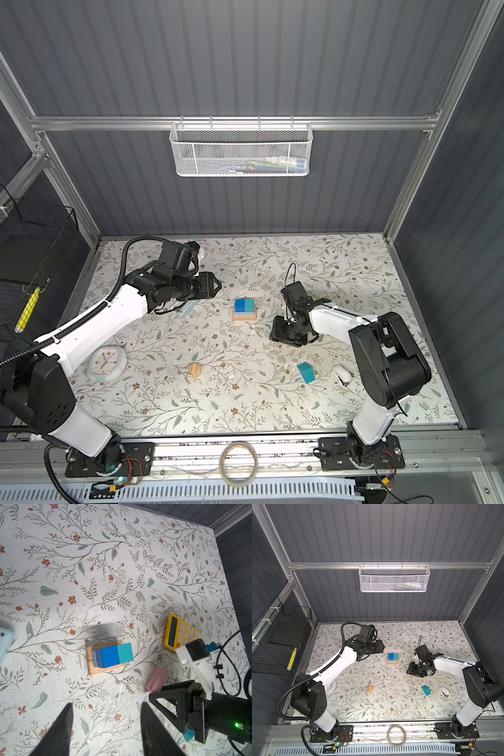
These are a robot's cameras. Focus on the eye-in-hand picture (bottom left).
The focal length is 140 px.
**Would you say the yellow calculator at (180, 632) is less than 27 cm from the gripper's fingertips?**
Nope

